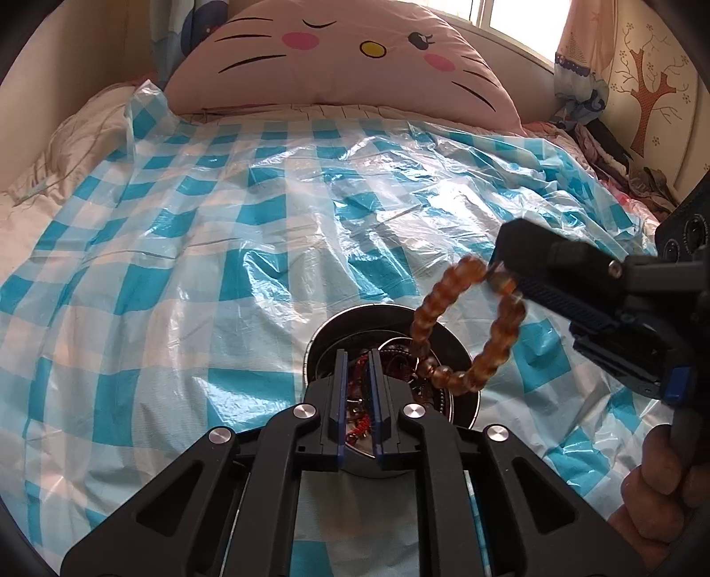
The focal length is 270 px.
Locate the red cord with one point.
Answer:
[360,426]

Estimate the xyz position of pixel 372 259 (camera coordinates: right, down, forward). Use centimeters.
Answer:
(1.8, -2.7, 24.8)

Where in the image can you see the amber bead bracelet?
[497, 342]

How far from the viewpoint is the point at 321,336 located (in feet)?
0.482

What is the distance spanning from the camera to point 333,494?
4.73 inches

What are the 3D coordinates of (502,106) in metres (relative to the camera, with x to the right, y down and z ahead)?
(0.476, -0.581, 0.631)

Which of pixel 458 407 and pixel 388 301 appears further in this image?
pixel 388 301

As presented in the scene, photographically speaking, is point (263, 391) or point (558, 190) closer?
point (263, 391)

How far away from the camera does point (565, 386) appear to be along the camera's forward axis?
16.7 centimetres

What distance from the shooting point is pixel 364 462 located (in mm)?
111

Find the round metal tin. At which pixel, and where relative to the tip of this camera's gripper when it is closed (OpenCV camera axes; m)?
[462,355], offset (0.066, 0.006, 0.023)

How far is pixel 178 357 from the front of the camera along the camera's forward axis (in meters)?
0.148

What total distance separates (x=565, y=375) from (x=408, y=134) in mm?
586

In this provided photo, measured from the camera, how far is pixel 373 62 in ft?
1.781

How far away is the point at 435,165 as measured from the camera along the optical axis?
1.448ft

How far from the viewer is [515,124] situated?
66.6 centimetres

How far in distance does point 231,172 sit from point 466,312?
38.9cm

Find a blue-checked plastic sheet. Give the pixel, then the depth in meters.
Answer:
(275, 249), 0.235 meters

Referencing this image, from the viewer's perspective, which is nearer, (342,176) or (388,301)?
(388,301)

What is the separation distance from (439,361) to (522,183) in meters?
0.513

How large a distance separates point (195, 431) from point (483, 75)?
3.326 ft
